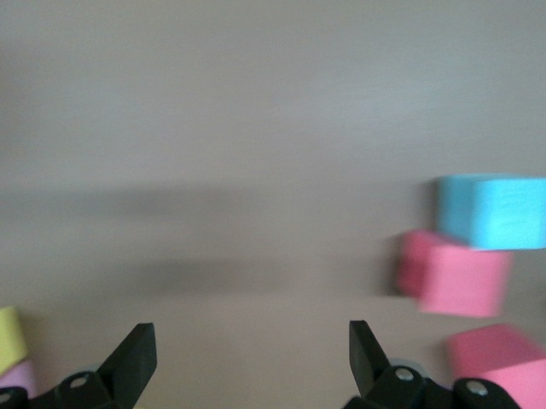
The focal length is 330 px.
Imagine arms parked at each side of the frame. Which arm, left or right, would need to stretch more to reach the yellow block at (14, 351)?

right

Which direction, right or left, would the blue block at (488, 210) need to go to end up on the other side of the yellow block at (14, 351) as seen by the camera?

left

